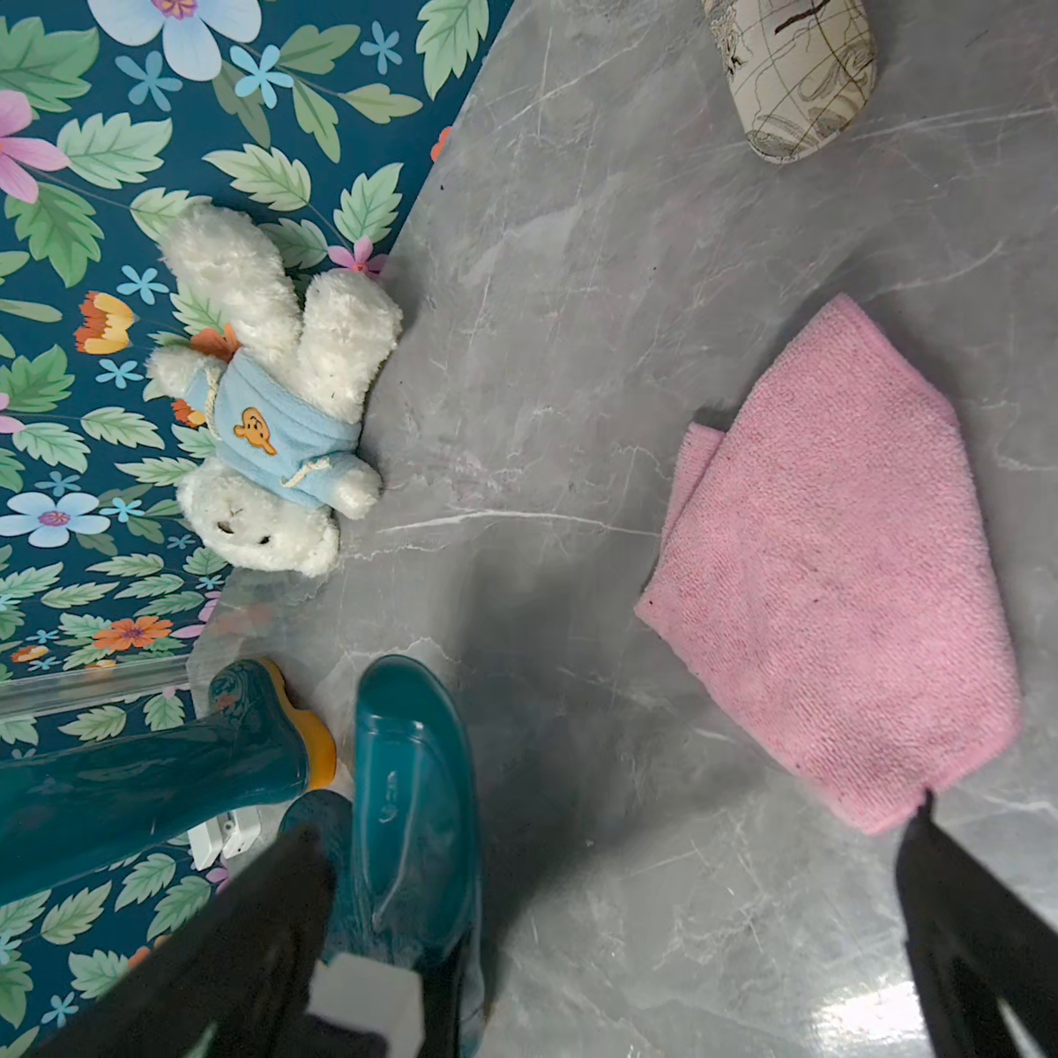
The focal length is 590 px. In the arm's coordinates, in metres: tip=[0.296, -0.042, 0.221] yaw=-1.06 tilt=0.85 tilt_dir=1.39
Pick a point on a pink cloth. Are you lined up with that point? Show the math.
Pink cloth: pixel (823, 600)
Where the gripper would land if it went straight down: (910, 669)
Gap right in the image ~ -0.032 m
Gap up in the image ~ 0.023 m
Image right, in the arm's axes = (cos(yaw), sin(yaw)) = (cos(-1.06), sin(-1.06)) = (0.489, -0.872)
Image up, in the arm's axes = (-sin(yaw), cos(yaw)) = (0.872, 0.489)
Move = gap right * image right + gap up * image up = -0.032 * (0.489, -0.872) + 0.023 * (0.872, 0.489) = (0.004, 0.039) m
Goal = tip + move = (0.296, -0.042) + (0.004, 0.039) = (0.300, -0.003) m
Length of the move = sqrt(0.004**2 + 0.039**2) = 0.039 m
Lined up (within 0.02 m)? 0.039 >= 0.02, so no
